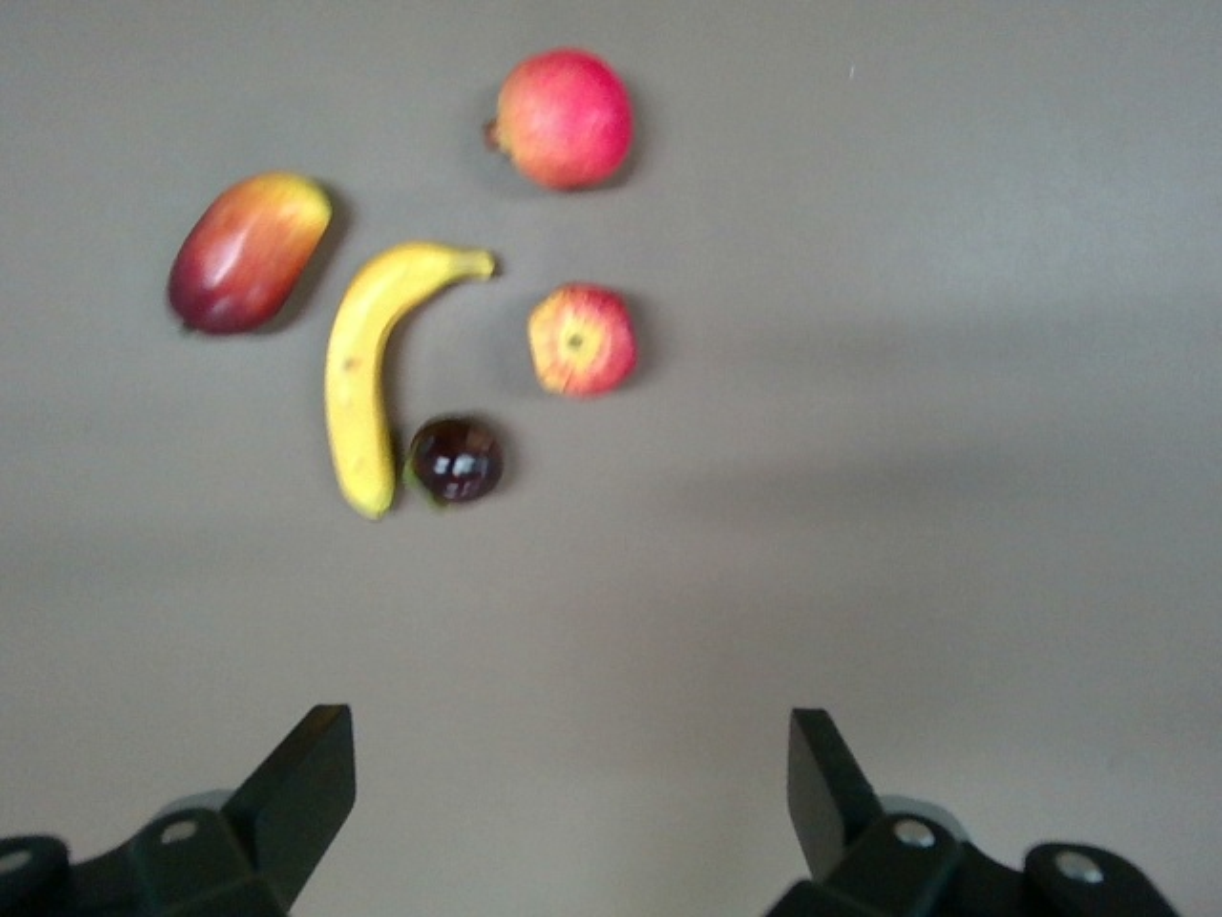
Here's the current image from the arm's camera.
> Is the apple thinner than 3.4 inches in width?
Yep
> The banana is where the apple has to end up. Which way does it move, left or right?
left
